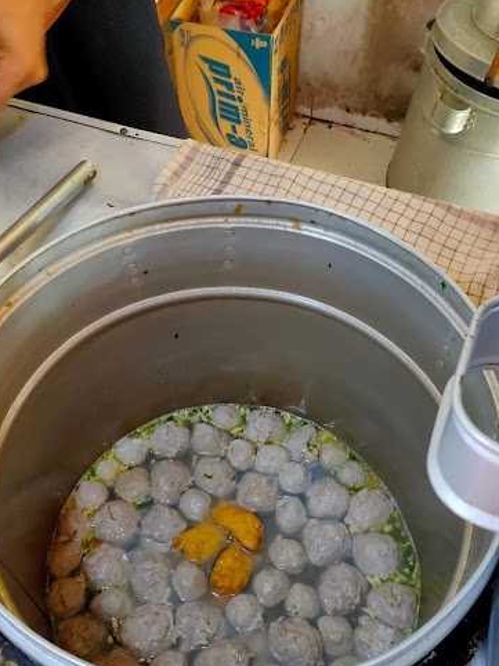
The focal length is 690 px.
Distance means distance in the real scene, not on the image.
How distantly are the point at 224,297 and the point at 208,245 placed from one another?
102mm

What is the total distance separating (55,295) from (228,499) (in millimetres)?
382

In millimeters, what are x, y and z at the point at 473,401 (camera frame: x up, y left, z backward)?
(-64, -209, -644)

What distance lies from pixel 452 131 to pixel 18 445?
1099 mm

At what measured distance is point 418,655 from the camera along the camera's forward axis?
492 mm

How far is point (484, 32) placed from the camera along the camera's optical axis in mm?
1373

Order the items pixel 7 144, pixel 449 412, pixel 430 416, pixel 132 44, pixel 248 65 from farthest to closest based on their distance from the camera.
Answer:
pixel 248 65, pixel 132 44, pixel 7 144, pixel 430 416, pixel 449 412

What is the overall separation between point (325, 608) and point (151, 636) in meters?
0.21

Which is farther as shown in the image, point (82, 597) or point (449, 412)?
point (82, 597)

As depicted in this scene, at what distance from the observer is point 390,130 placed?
207 cm

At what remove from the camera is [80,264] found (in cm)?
76

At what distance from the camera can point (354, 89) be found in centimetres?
201

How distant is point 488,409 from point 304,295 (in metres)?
0.33

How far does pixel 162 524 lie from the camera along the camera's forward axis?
90cm

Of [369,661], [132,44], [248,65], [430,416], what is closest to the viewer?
[369,661]

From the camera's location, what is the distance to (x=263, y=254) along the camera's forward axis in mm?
829

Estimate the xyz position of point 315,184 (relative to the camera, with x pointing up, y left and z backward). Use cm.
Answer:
(20, -9, -94)

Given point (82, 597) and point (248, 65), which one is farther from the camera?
point (248, 65)

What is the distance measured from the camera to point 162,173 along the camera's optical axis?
932 mm

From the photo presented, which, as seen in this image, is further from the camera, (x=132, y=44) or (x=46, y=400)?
(x=132, y=44)

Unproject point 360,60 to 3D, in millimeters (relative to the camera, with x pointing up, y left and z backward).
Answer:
(763, -309, -1941)

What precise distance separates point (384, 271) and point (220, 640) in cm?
47

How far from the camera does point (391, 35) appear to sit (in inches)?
72.7
